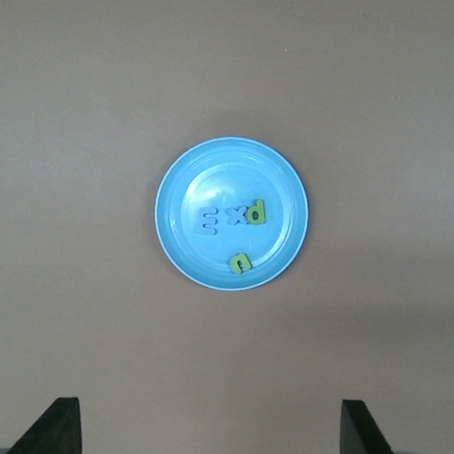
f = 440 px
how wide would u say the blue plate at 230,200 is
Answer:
It measures about 7.8in.
